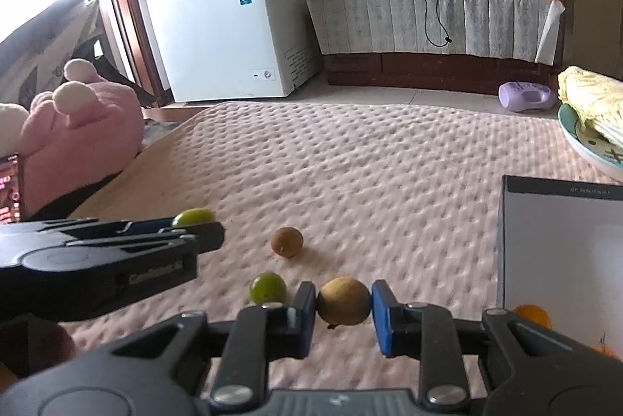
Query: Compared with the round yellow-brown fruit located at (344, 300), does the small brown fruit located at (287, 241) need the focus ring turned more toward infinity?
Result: yes
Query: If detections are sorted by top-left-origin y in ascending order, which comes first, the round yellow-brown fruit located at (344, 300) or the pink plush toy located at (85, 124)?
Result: the pink plush toy
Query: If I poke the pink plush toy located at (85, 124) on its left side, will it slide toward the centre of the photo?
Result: yes
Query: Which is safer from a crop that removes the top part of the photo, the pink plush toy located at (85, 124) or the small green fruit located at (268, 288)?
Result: the small green fruit
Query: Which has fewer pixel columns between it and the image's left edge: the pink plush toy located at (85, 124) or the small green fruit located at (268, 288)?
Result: the pink plush toy
